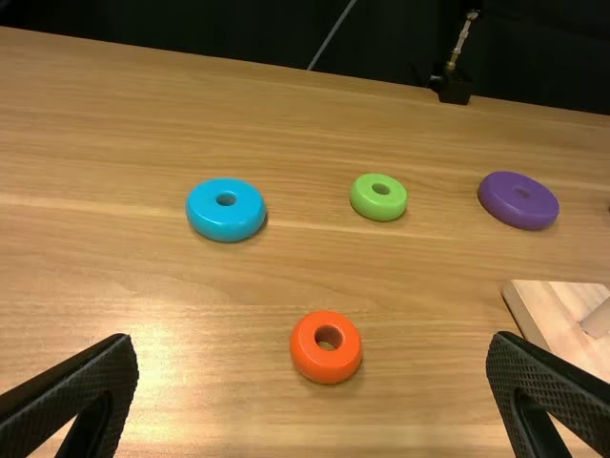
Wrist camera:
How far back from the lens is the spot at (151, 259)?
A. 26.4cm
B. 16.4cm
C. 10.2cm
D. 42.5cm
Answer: A. 26.4cm
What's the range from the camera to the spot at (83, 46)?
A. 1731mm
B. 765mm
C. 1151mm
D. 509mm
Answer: D. 509mm
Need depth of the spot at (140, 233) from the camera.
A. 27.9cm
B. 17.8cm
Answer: A. 27.9cm
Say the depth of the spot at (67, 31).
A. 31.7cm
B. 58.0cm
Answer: B. 58.0cm
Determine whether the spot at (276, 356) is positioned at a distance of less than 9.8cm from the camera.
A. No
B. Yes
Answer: A. No
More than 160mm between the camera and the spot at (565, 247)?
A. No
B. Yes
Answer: B. Yes
